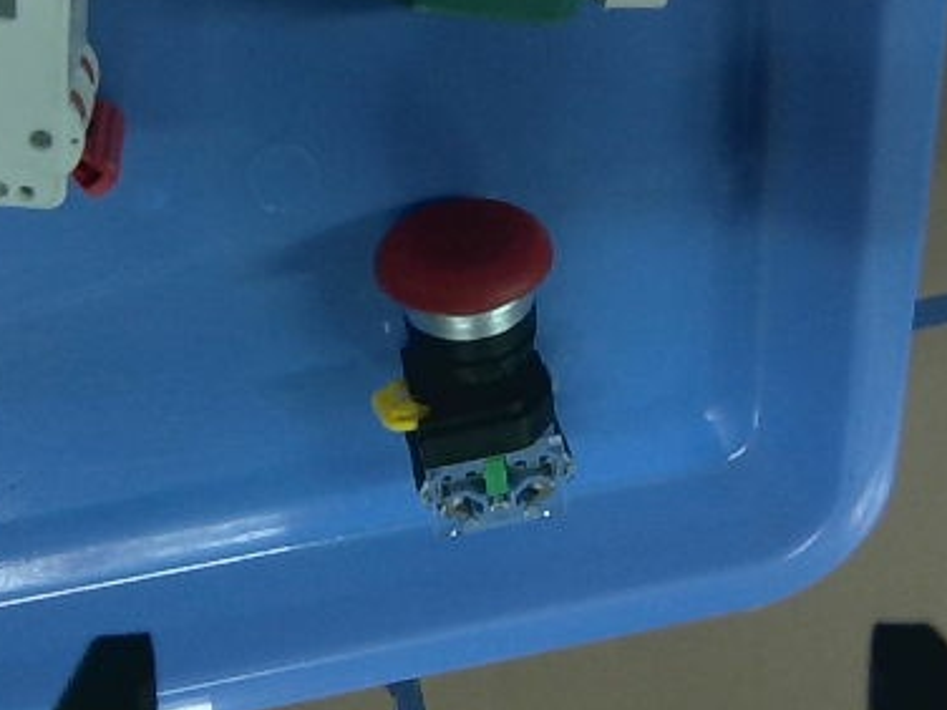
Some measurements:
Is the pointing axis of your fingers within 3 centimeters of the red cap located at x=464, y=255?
No.
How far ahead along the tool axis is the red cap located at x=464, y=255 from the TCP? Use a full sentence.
Along the gripper's pointing direction, the red cap located at x=464, y=255 lies ahead of the fingertips by 8.8 centimeters.
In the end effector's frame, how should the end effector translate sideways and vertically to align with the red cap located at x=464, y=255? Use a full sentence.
To center the red cap located at x=464, y=255 on the tool axis, the gripper moves 0.2 centimeters left and 4.4 centimeters up.
